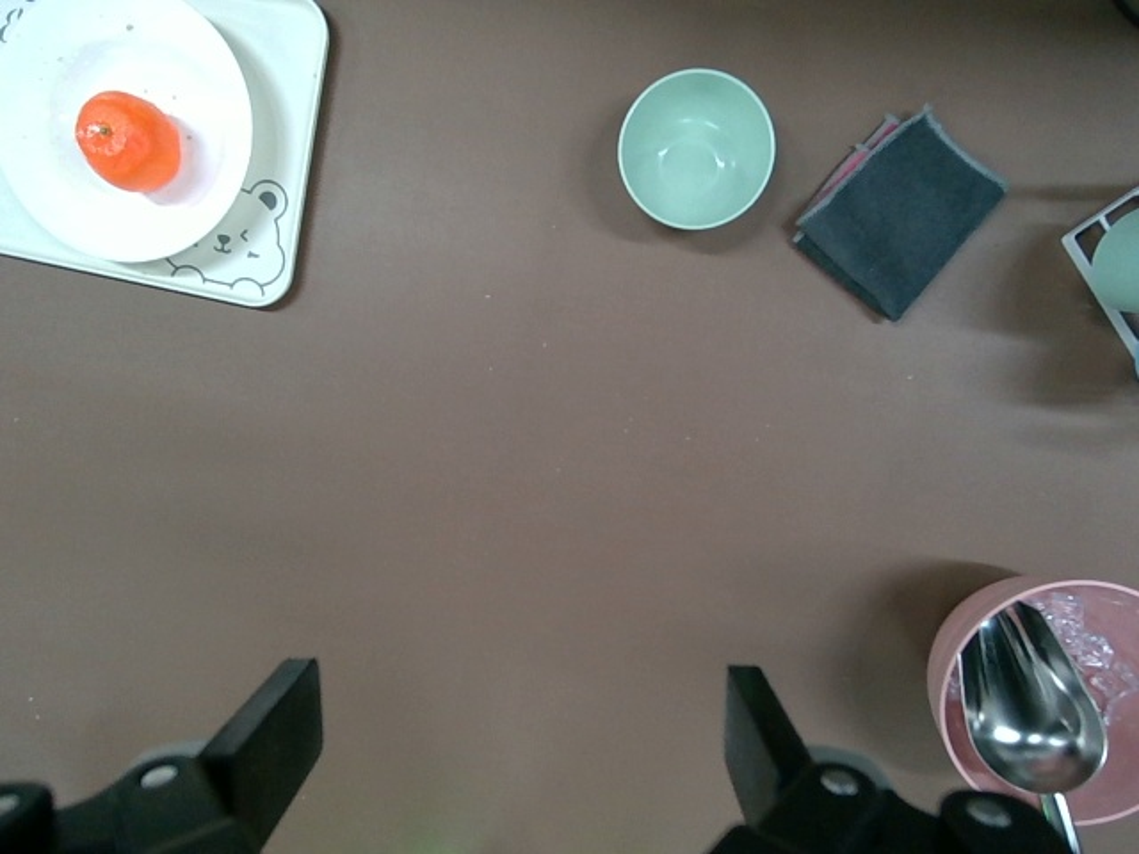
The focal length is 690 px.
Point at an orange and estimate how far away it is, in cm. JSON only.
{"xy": [129, 141], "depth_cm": 55.0}
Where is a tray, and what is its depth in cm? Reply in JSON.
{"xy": [242, 265], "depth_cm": 61.4}
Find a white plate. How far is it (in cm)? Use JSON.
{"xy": [77, 48], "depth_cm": 60.3}
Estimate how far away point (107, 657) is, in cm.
66.6
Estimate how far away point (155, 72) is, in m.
0.601
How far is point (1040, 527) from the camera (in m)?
0.599
